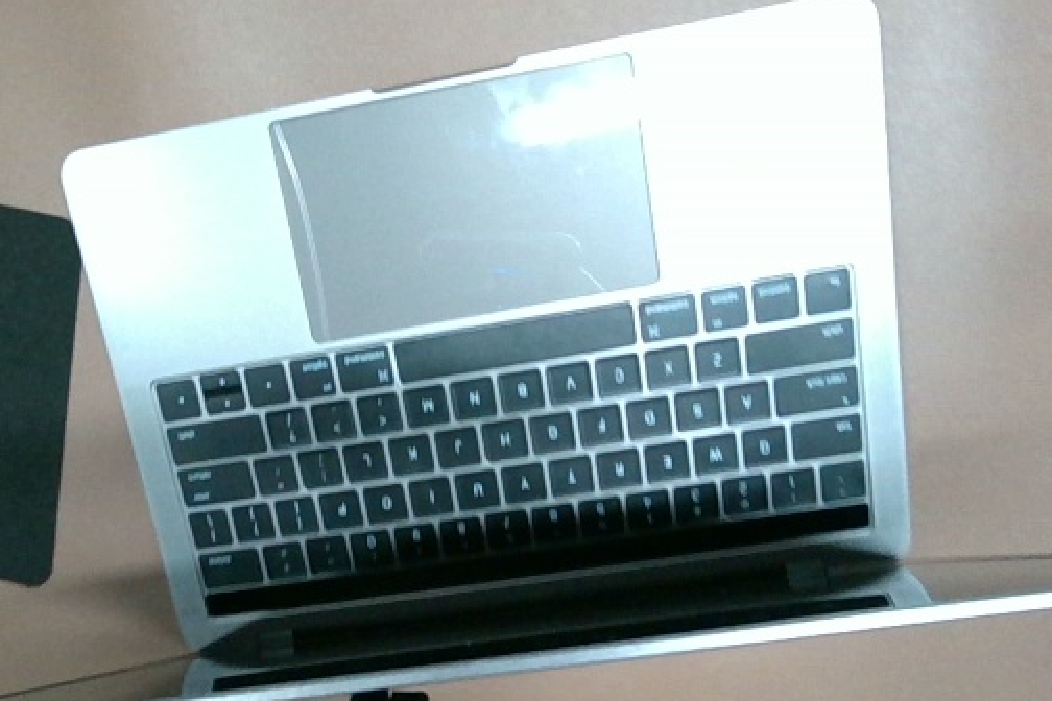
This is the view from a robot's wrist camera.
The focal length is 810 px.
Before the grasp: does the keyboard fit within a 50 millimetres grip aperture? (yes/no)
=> no
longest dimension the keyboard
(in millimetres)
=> 270 millimetres
